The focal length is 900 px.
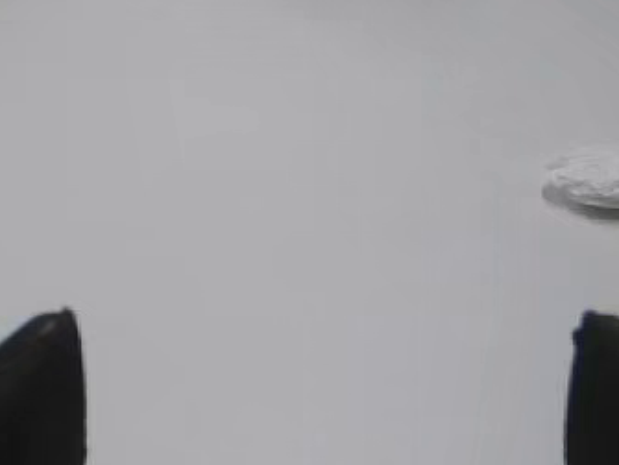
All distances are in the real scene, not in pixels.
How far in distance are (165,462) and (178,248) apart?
0.106 m

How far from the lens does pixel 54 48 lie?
527mm

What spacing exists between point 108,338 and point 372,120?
0.604 feet

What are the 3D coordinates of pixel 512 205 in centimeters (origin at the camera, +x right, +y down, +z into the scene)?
(10.1, -1.4, 45.3)

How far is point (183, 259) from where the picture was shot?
0.432 metres

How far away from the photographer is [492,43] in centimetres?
53.0

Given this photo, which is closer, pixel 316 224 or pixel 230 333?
pixel 230 333

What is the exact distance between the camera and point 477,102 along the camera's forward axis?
0.499 metres

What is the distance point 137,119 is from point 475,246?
19.4 cm

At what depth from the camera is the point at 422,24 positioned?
541 mm

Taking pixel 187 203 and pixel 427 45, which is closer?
pixel 187 203

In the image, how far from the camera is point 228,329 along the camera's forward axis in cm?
40.8

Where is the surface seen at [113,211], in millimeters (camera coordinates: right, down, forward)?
(-97, -11, 450)

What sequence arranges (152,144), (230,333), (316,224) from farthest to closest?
(152,144) → (316,224) → (230,333)

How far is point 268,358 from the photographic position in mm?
399

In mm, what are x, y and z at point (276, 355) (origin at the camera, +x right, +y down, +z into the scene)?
(-14, 53, 400)

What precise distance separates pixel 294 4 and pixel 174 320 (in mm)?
236

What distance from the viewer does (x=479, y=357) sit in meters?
0.400

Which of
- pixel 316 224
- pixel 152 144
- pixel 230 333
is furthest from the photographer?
pixel 152 144

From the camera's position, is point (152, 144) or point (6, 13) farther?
point (6, 13)

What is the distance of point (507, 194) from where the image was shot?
45.7 cm

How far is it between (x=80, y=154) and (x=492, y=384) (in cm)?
23.8

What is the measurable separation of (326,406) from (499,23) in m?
0.276
